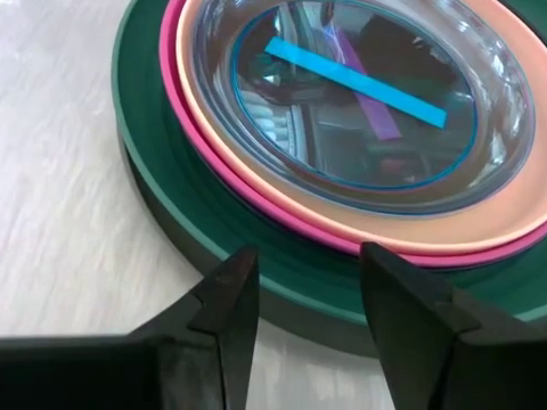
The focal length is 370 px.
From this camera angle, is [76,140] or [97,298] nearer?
[97,298]

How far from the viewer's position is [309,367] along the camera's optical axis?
152 millimetres

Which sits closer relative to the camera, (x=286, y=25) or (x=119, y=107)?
(x=119, y=107)

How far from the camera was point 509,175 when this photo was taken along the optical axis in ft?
0.50

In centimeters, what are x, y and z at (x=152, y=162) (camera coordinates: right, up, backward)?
(-4.9, 1.7, -14.8)

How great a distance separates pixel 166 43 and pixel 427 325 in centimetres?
14.4

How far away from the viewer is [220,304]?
0.07m

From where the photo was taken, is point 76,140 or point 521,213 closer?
point 521,213

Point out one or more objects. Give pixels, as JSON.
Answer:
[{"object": "clear blue plate", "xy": [361, 96]}]

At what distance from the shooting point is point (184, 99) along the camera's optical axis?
147 millimetres

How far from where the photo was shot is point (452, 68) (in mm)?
187

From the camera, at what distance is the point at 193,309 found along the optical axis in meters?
0.07

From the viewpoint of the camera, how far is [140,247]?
16.7cm

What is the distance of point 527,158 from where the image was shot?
15.8 cm

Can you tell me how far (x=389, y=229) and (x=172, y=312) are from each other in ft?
0.29

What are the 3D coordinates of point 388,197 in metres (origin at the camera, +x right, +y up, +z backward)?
(0.044, 0.003, -0.142)

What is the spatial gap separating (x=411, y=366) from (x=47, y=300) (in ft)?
0.48

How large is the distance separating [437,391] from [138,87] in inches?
6.23
